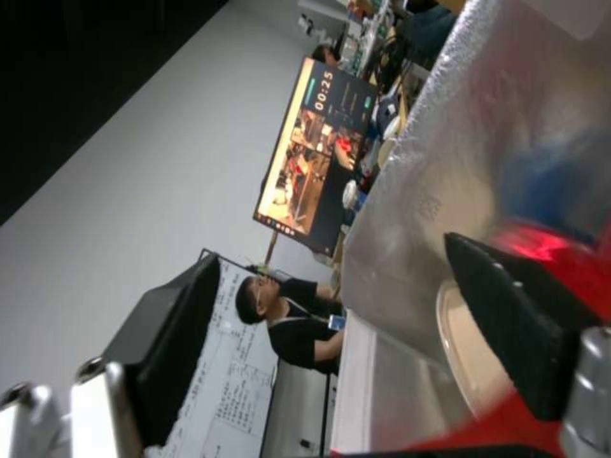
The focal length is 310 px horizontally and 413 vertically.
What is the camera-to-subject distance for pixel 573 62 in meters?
0.226

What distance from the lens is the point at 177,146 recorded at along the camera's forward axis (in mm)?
3216

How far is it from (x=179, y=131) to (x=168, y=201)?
0.753 meters

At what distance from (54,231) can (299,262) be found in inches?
79.91

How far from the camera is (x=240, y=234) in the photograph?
2.959 metres

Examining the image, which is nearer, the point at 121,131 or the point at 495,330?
the point at 495,330

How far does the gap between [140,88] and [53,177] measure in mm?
1224

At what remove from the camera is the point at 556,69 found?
0.764 ft

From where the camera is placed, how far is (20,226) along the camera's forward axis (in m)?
2.375

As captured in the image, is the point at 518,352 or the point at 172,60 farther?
the point at 172,60

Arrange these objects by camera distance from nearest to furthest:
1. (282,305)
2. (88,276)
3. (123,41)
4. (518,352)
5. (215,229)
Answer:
(518,352) < (282,305) < (88,276) < (215,229) < (123,41)

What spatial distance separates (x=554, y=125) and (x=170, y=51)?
4199 millimetres

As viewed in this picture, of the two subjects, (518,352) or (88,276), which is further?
(88,276)

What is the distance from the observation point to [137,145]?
3075 millimetres

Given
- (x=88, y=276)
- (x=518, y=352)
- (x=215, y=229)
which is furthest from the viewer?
(x=215, y=229)

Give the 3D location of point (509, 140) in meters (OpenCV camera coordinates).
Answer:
(0.182, -0.060, 0.273)

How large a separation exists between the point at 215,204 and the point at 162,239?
0.558 metres

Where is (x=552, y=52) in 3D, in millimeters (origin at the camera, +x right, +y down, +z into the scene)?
(186, -101, 229)

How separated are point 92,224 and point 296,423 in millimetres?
2108

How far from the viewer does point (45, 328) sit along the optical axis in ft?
6.925

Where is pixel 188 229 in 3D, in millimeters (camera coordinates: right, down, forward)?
(-1062, -10, 2812)

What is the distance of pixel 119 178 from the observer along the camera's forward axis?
2.843 m

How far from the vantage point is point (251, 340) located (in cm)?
251.6
